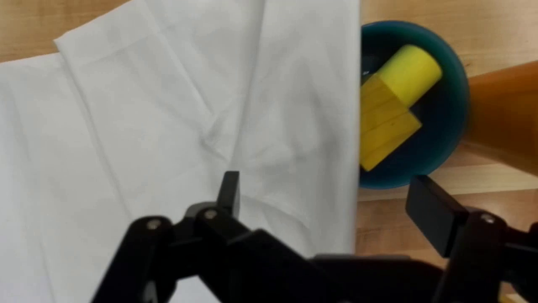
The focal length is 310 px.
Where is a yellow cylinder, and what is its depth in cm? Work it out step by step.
Position in the image: (410, 73)
Opposite edges: (392, 90), (429, 54)
Span in pixels = sqrt((429 - 392)^2 + (90 - 54)^2) = 52 px
Real span ≈ 3.8 cm
Depth = focal length * real span / span in pixels = 310 * 3.8 / 52 = 22.7 cm
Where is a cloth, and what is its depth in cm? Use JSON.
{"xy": [189, 89], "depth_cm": 27.7}
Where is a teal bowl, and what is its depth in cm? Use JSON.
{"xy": [439, 110], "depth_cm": 23.9}
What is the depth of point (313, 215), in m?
0.223
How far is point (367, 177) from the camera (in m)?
0.250
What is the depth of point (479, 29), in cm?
27.1
